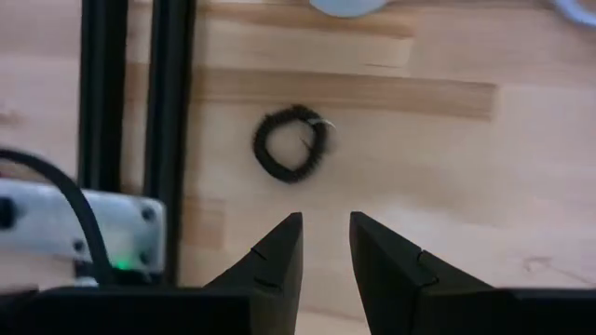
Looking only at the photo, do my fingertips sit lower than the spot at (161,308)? No.
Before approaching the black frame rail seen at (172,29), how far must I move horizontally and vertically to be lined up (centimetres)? 9.7 centimetres left and 7.6 centimetres up, roughly.
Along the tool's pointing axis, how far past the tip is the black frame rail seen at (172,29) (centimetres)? 12.6 centimetres more.
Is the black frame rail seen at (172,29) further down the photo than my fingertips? No.
